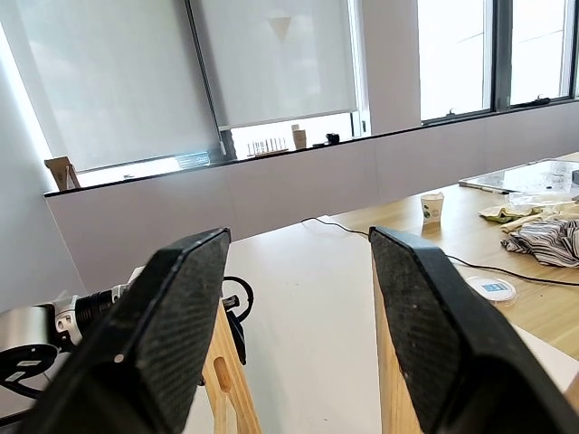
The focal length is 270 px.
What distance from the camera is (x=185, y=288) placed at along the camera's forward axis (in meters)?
0.07

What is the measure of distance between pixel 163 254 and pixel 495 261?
74.3cm

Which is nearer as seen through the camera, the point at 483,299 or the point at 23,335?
the point at 483,299

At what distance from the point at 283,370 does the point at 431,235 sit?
1.941 feet

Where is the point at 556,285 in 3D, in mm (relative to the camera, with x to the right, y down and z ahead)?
(504, 116, 525)

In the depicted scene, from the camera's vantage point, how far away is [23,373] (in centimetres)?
29.8

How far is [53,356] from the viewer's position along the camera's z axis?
31.2 centimetres

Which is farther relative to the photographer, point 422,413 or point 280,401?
point 280,401

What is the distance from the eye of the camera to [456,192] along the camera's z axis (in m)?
1.19

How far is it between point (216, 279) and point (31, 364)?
366mm

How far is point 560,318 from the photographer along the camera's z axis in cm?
45.1

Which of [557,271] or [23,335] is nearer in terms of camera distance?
[23,335]

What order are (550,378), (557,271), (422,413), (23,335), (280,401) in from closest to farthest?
(550,378) → (422,413) → (23,335) → (280,401) → (557,271)

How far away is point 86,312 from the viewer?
13.46 inches

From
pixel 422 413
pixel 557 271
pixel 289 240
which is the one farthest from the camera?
pixel 289 240

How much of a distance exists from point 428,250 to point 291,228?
39.33 inches

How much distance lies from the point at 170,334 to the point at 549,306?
0.64 m

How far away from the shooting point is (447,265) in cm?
6.5

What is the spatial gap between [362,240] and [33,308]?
72.5 centimetres

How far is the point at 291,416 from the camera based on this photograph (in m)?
0.36

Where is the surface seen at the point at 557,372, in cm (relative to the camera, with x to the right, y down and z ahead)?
(34.1, 19.1, 35.0)

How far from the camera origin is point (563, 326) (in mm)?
434

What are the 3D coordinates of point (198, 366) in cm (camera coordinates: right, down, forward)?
(-2.6, 3.8, 7.4)
